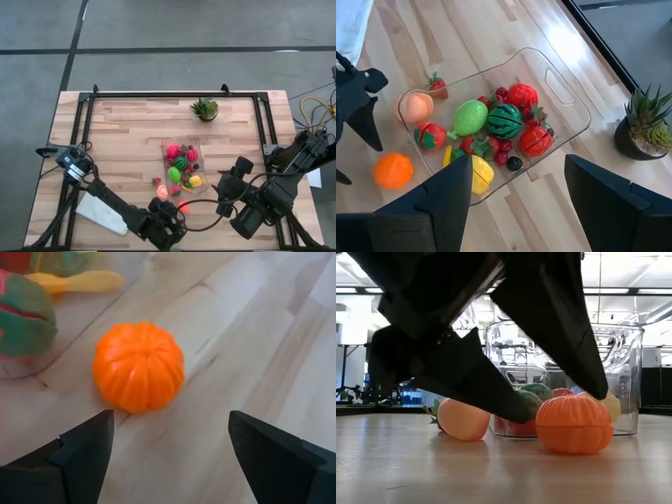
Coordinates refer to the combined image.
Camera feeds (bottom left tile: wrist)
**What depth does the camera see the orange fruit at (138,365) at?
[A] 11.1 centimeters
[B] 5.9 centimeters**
[A]

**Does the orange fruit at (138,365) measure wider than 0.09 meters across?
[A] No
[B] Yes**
[A]

